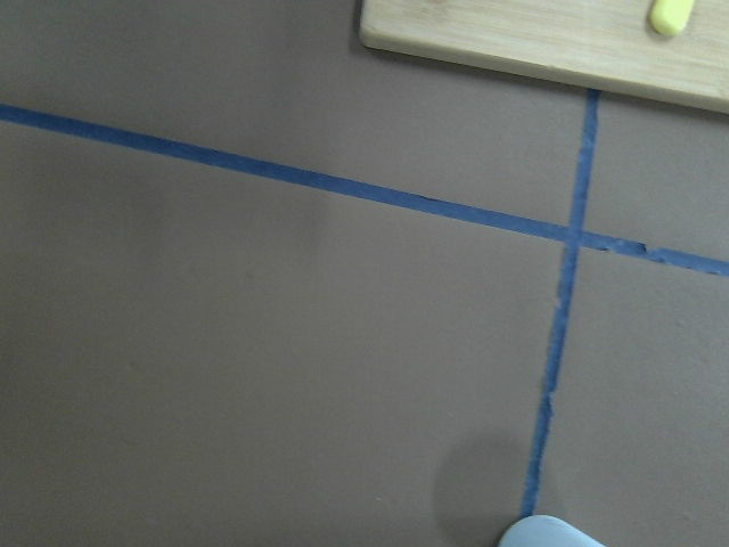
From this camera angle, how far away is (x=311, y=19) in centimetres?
33.7

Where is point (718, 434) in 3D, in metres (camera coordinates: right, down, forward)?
(0.233, 0.105, 0.348)

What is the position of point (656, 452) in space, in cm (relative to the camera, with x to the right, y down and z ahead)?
(19.0, 11.5, 34.5)

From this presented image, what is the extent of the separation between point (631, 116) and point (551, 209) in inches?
3.26

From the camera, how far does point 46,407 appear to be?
321mm

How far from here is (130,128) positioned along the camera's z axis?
0.329 meters

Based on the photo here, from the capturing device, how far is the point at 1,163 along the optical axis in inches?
12.71

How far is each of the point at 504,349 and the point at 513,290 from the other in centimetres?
3.8

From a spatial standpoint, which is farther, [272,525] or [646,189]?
[646,189]

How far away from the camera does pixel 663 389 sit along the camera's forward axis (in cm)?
34.6

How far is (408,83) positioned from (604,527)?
313 mm

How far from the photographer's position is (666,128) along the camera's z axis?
35.1cm

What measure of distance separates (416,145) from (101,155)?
0.643 ft

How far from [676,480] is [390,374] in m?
0.201

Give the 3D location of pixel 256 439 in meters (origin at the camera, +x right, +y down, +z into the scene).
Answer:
(-0.067, 0.101, 0.328)

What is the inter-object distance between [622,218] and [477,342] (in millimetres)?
126

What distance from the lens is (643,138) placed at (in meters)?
0.350

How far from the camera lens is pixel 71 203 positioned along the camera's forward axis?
0.325 metres

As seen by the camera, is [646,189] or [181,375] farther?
[646,189]

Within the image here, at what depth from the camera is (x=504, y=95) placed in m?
0.344
